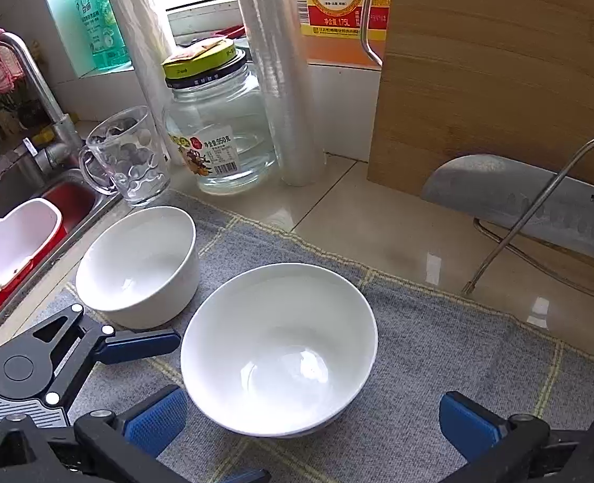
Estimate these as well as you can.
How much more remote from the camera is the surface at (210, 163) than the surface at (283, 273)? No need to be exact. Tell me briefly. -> by 0.14 meters
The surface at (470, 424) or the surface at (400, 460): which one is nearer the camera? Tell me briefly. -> The surface at (470, 424).
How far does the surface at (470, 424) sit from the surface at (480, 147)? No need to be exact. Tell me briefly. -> About 0.19 meters, straight-line.
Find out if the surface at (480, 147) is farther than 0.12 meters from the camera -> yes
